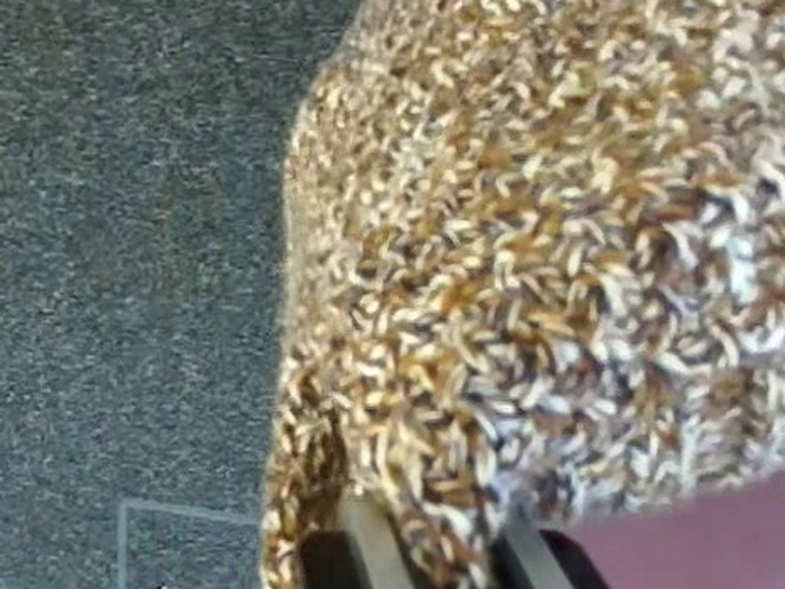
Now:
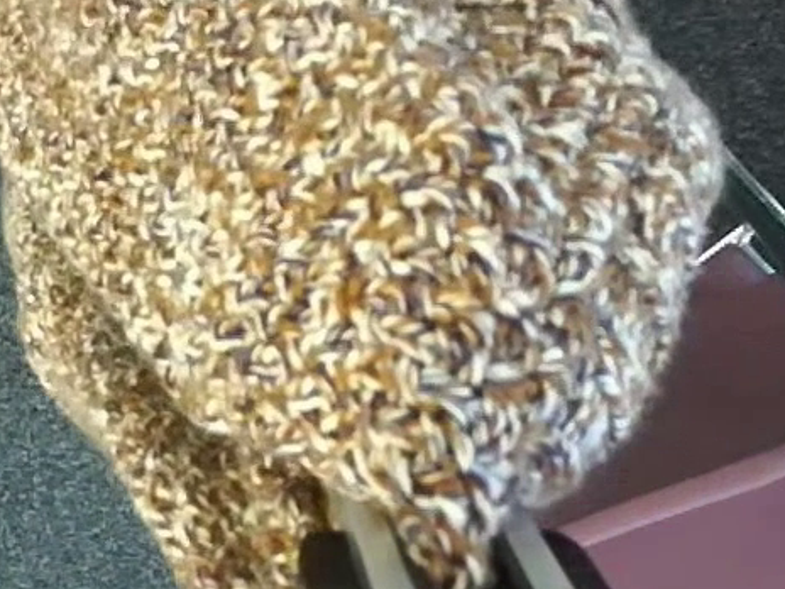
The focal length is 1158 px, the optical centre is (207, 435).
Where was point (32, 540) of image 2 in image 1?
[37, 440]
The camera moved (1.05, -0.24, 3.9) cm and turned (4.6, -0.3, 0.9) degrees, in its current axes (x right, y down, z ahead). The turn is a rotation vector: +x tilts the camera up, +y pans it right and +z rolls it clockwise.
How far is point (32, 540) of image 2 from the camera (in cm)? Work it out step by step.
Match in image 1: (37, 440)
Lens distortion: small
With the camera's turn undone = (37, 440) rotated by (-4.6, 0.3, -0.9) degrees = (43, 536)
Shift in x = 43 - 32 = 11 px
Pixels from centre = 43 - 207 = -164 px
Depth = (focal length × move right - pixels from centre × move ahead) / shift = (1158 × 1.05 - (-164) × 3.9) / 11 = (1215.9 - (-639.6)) / 11 = 1855.5 / 11 = 168.7 cm
